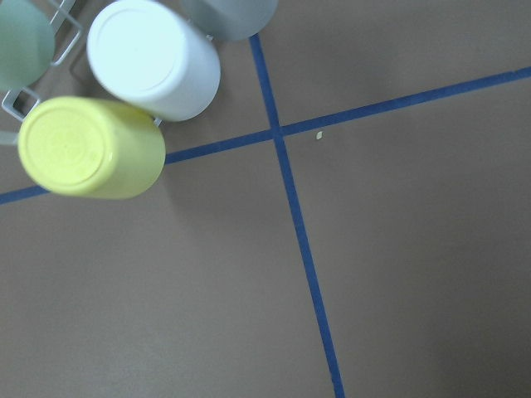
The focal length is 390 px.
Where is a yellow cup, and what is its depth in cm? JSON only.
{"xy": [85, 147], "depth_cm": 21.7}
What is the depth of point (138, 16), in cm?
21.1
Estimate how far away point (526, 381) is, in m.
0.395
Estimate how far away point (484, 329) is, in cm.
39.1
